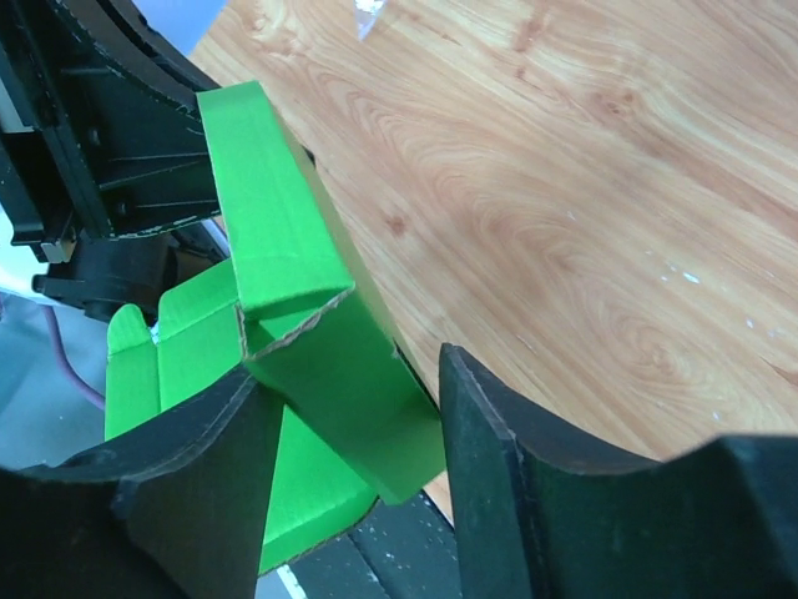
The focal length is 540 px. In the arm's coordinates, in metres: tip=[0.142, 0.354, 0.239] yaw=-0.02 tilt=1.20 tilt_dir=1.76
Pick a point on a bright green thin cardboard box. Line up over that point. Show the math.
Bright green thin cardboard box: pixel (282, 312)
Going straight down, the gripper lands at: (523, 406)
Error right in the image: about 0.014 m (measured in the arm's xy plane; from this camera angle, the point appears left of the landing spot)
Error up in the image: about 0.002 m
Image right, in the arm's axes = (cos(yaw), sin(yaw)) = (cos(-0.02), sin(-0.02)) = (1.000, -0.020)
Image up, in the arm's axes = (-sin(yaw), cos(yaw)) = (0.020, 1.000)
Move = error right * image right + error up * image up = 0.014 * (1.000, -0.020) + 0.002 * (0.020, 1.000) = (0.014, 0.002) m
Goal = tip + move = (0.142, 0.354) + (0.014, 0.002) = (0.156, 0.356) m
Length of the move = sqrt(0.014^2 + 0.002^2) = 0.014 m
Already lined up (within 0.02 m)? 0.014 < 0.02, so yes
